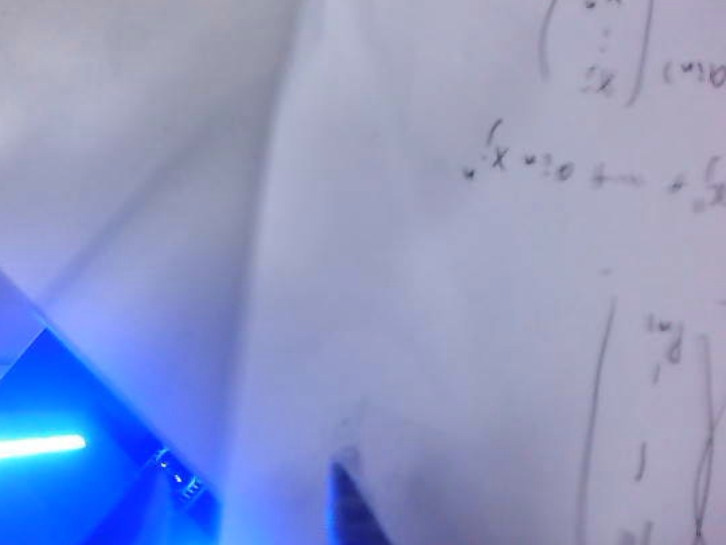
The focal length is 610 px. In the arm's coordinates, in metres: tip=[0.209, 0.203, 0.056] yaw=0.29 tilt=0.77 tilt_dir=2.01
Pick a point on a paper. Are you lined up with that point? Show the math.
Paper: pixel (488, 304)
Going straight down, the gripper lands at: (285, 444)
Offset right in the picture ≈ 0.042 m
Offset up in the picture ≈ 0.028 m
Picture right, in the arm's axes = (cos(yaw), sin(yaw)) = (cos(0.29), sin(0.29)) = (0.958, 0.286)
Picture up, in the arm's axes = (-sin(yaw), cos(yaw)) = (-0.286, 0.958)
Move = offset right × picture right + offset up × picture up = 0.042 × (0.958, 0.286) + 0.028 × (-0.286, 0.958) = (0.032, 0.039) m
Goal = tip + move = (0.209, 0.203) + (0.032, 0.039) = (0.241, 0.242) m
Distance to move = √(0.032² + 0.039²) = 0.050 m
Lined up (within 0.02 m)? 0.050 ≥ 0.02, so no
